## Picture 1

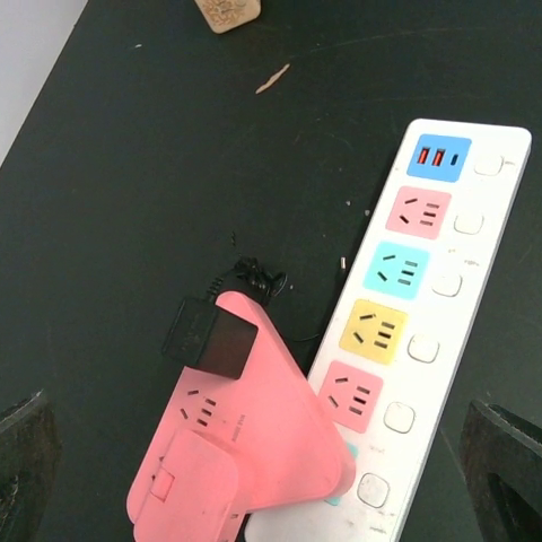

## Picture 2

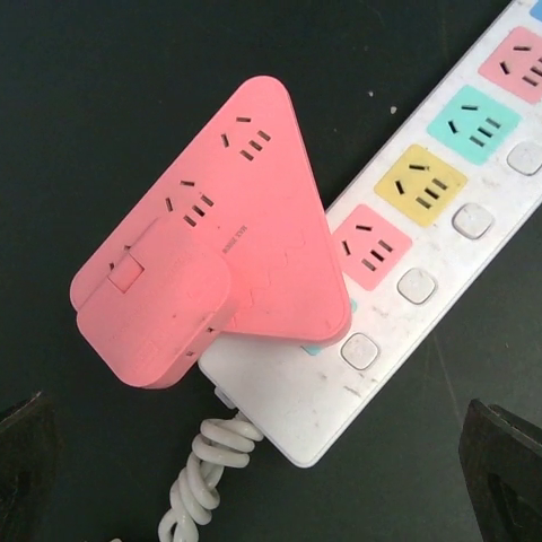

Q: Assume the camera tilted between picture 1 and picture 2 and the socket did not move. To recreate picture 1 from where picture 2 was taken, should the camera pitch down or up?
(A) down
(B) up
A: B
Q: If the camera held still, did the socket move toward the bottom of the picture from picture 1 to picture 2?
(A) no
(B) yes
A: A
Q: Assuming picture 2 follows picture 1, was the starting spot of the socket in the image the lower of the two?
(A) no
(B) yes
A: B
